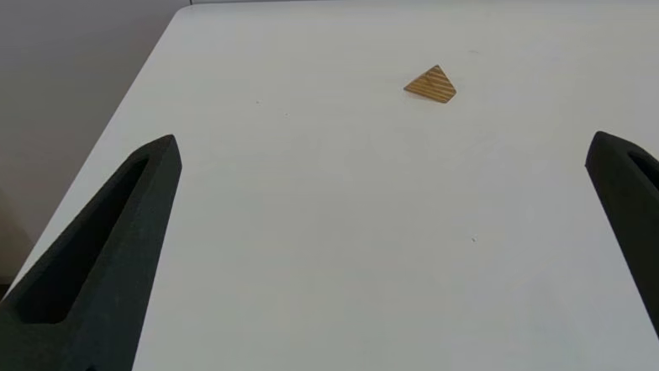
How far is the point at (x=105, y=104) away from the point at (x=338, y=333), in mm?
673

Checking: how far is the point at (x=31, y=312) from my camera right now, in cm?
7.8

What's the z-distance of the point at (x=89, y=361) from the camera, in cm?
7.5

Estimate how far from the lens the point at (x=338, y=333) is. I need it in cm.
33.7

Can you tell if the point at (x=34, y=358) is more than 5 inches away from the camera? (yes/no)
No.

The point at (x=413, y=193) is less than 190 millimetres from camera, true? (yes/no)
No.

